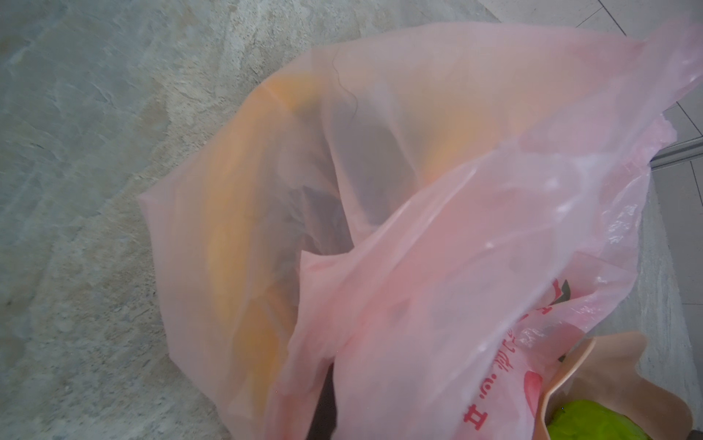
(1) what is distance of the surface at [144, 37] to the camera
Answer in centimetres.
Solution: about 14.4 centimetres
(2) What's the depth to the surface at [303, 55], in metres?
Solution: about 0.190 metres
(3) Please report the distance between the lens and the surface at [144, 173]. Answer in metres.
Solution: about 0.132 metres
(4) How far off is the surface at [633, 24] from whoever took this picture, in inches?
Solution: about 14.8 inches
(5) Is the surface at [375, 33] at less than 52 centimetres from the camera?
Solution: yes
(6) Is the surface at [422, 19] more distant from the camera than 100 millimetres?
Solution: yes
